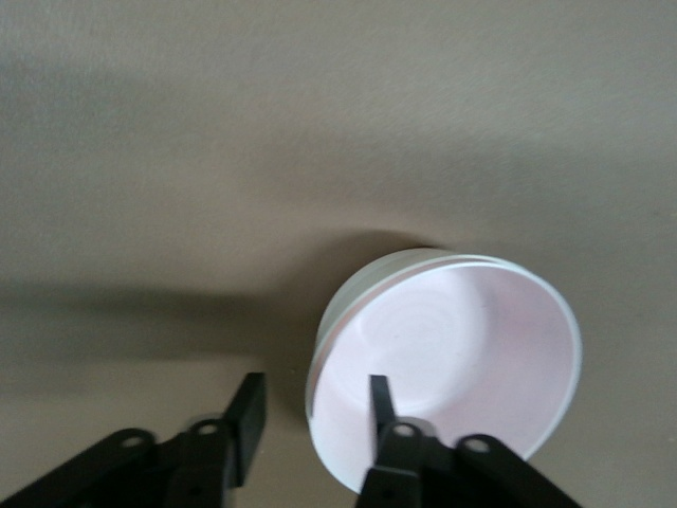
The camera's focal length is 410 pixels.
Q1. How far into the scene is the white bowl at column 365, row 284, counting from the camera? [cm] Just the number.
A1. 16.4

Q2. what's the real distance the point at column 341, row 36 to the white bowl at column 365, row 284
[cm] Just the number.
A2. 9.8

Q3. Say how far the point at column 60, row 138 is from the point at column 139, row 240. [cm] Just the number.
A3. 4.7

